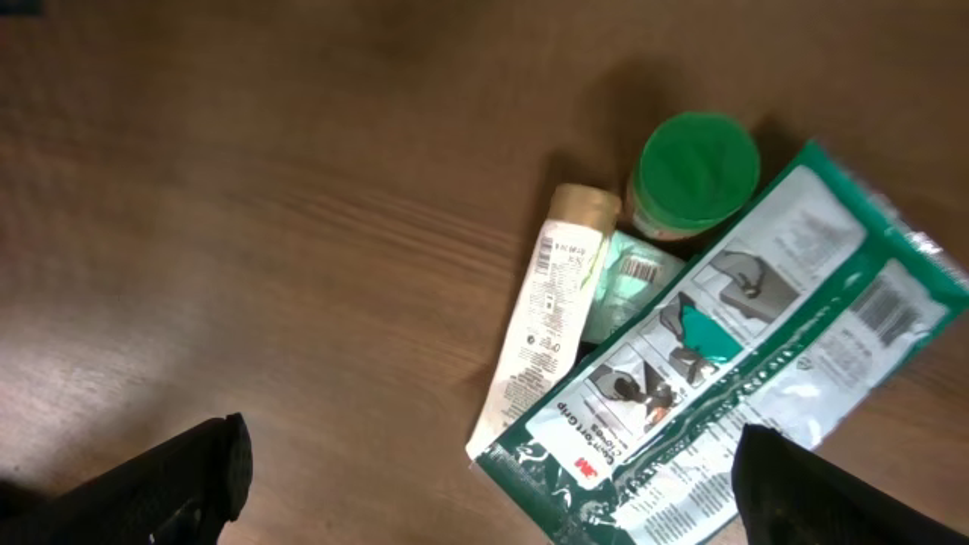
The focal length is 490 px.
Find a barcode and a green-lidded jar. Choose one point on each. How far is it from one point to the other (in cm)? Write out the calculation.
Barcode: at (886, 312), depth ≈ 30.2 cm
Green-lidded jar: at (694, 176), depth ≈ 28.3 cm
Gap in the image plane ≈ 15.2 cm
Depth gap = 30.2 − 28.3 = 1.9 cm
Distance = √(gap in the image plane² + depth gap²) = √(15.2² + 1.9²) = 15.3 cm
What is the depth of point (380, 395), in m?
0.393
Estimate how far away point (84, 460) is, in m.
0.435
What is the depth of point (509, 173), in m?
0.389
